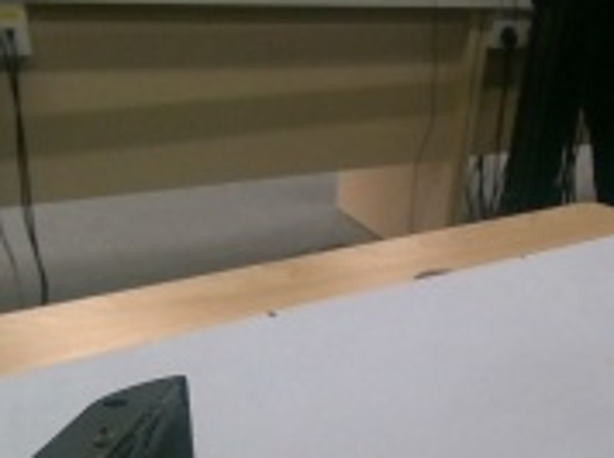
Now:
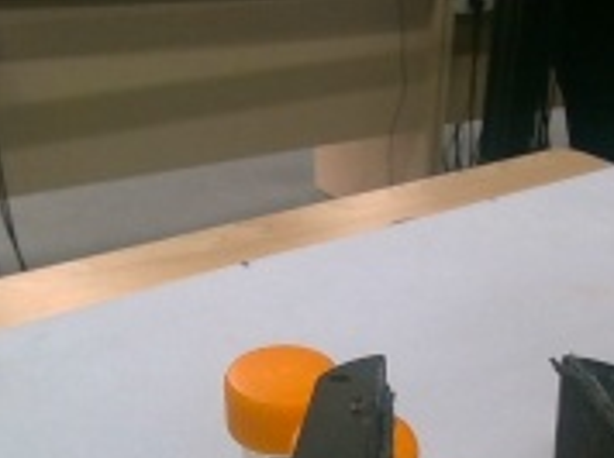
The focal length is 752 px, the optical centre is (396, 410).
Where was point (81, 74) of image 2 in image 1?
[113, 87]
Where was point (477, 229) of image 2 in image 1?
[507, 288]
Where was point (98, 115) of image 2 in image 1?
[128, 129]
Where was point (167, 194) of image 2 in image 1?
[189, 206]
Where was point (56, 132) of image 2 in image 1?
[85, 143]
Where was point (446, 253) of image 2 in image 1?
[475, 313]
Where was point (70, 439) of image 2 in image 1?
out of view
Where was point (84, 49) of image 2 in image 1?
[119, 64]
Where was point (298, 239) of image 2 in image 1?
[325, 286]
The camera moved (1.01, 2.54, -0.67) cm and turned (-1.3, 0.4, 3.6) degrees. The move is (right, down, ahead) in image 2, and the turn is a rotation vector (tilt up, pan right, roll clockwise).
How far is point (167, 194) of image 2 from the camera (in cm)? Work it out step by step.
Same point in image 1: (189, 206)
Lens distortion: small
Corrected for the turn = (189, 206) rotated by (1.3, -0.4, -3.6) degrees = (169, 201)
Parallax in y = 201 - 194 = 7 px, too small to triangulate
Depth by eye ≈ 237.2 cm
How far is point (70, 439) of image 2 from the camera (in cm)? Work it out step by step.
Same point in image 1: out of view, so can't triangulate
Depth by eye ≈ 30.7 cm
